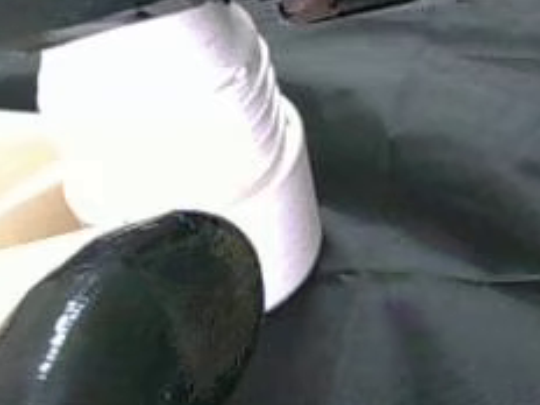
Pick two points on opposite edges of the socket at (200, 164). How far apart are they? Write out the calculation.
Physical size ≈ 5.2 cm
Opposite edges: (72, 205), (303, 132)
Apparent size = √((303 - 72)² + (205 - 132)²) = 242 px
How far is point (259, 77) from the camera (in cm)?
19.2
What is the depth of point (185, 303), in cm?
7.9
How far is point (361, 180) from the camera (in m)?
0.243
